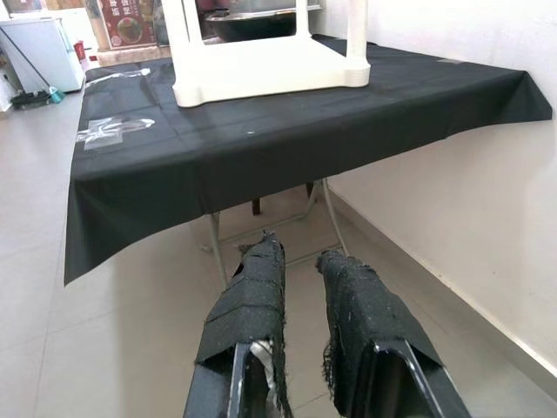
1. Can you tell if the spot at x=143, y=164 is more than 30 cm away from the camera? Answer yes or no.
yes
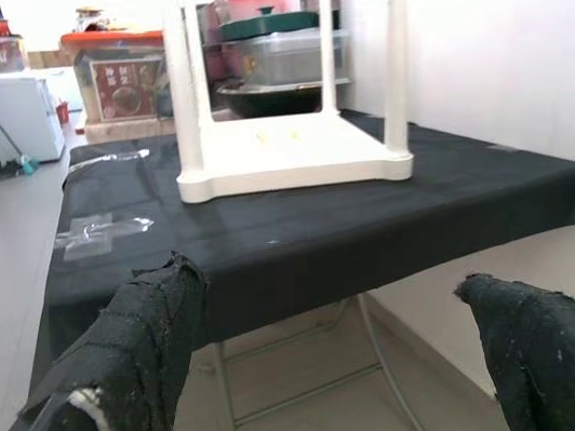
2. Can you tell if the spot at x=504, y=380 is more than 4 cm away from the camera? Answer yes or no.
yes
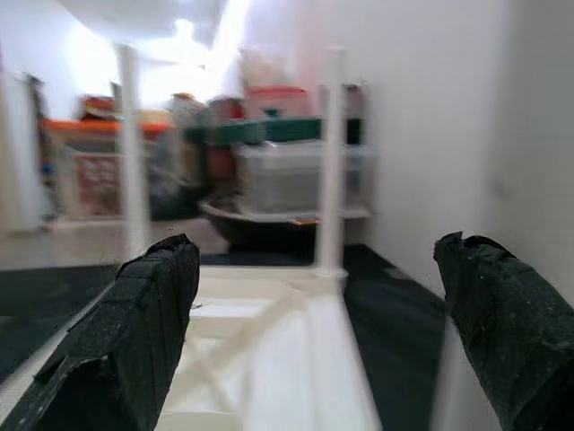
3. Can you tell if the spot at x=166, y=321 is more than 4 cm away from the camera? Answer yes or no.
yes
